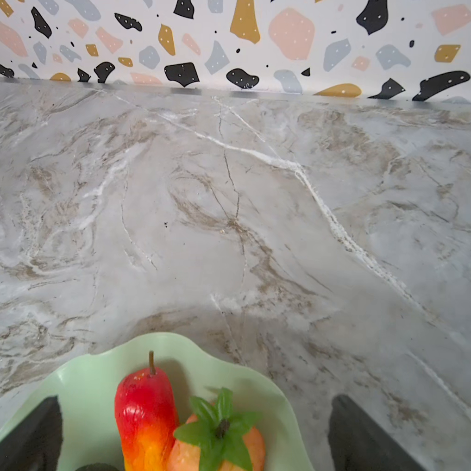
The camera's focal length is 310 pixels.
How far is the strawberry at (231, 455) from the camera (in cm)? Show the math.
Physical size ≈ 4.9 cm
Edge pixels: (175, 443), (264, 462)
Size in the image = sqrt((264 - 175)^2 + (462 - 443)^2) = 91 px
Distance from the camera = focal length * physical size / size in the image = 310 * 4.9 / 91 = 16.7 cm
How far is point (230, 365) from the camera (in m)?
0.192
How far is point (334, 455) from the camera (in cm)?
9.3
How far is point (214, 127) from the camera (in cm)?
41.5
